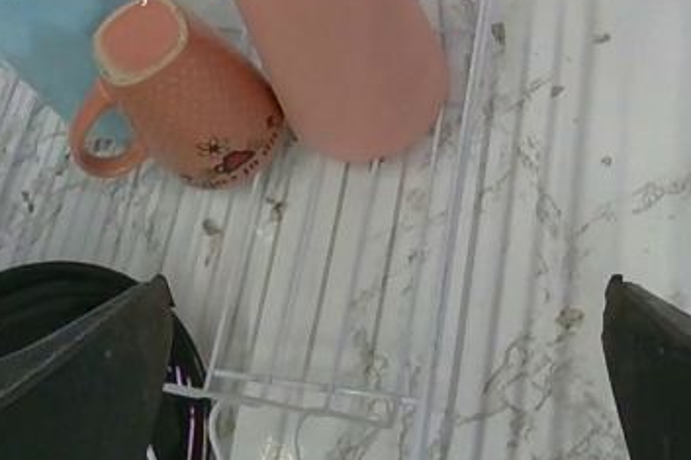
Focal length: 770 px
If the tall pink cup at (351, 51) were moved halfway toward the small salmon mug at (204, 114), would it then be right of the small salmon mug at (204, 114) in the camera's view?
Yes

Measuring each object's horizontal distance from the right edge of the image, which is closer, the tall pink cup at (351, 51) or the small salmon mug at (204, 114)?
The tall pink cup

